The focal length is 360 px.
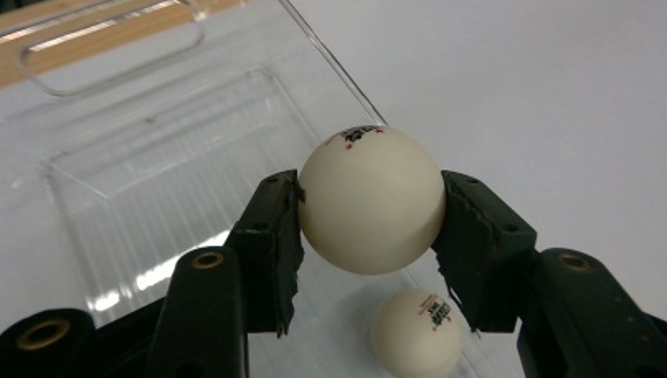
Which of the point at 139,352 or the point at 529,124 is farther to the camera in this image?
the point at 529,124

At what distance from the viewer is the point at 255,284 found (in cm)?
7.7

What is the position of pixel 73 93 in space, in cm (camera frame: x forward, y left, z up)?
(23.2, 16.9, 6.2)

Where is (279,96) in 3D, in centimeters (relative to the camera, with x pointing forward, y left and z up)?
(23.7, 3.5, 6.1)

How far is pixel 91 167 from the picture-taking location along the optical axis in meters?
0.213

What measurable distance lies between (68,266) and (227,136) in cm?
11.1

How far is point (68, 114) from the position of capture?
0.742 feet

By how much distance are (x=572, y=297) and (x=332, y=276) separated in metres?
0.144

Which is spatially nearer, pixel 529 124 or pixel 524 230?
pixel 524 230

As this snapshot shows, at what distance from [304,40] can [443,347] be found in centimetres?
21.4

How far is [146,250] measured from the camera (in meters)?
0.196

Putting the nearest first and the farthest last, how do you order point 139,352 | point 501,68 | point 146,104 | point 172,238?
point 139,352 → point 172,238 → point 146,104 → point 501,68

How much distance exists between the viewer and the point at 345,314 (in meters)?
0.187

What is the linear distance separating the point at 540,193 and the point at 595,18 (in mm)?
167

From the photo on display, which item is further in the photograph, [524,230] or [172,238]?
[172,238]

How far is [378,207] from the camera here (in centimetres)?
8.7

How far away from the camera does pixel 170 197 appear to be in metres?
0.208

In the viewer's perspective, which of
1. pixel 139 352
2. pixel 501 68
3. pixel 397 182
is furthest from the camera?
pixel 501 68

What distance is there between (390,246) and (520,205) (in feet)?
0.524

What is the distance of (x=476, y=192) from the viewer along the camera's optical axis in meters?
0.090

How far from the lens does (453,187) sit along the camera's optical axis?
97 millimetres

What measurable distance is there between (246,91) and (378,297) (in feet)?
0.506

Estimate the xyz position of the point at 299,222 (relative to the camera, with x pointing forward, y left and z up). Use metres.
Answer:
(0.099, 0.009, -0.009)
